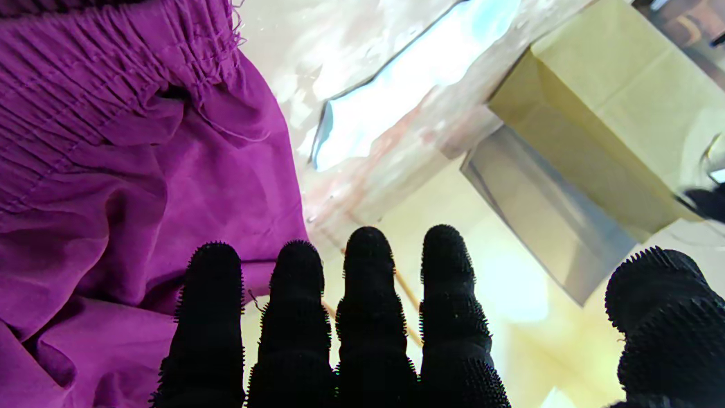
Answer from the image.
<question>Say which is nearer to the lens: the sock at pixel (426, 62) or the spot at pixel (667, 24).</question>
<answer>The sock at pixel (426, 62).</answer>
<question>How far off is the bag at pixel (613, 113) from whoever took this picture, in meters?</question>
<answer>Approximately 0.415m.</answer>
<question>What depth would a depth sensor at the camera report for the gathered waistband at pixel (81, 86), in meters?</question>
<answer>Approximately 0.092m.</answer>
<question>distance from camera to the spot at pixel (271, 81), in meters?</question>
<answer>Approximately 0.161m.</answer>
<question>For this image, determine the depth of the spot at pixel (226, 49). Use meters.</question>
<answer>Approximately 0.103m.</answer>
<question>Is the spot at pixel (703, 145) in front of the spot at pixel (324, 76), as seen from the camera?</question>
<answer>No.</answer>
